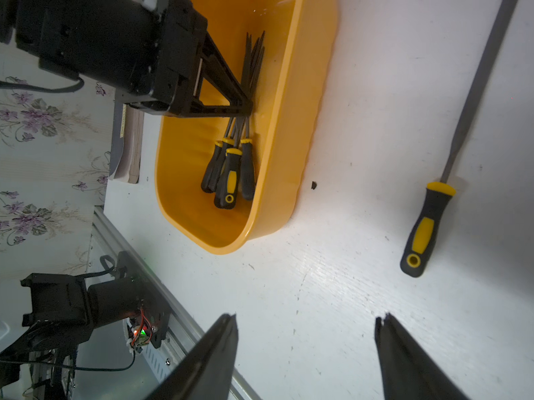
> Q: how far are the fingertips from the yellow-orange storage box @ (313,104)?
Roughly 15.7 centimetres.
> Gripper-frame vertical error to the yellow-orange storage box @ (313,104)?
Up 7.0 centimetres.
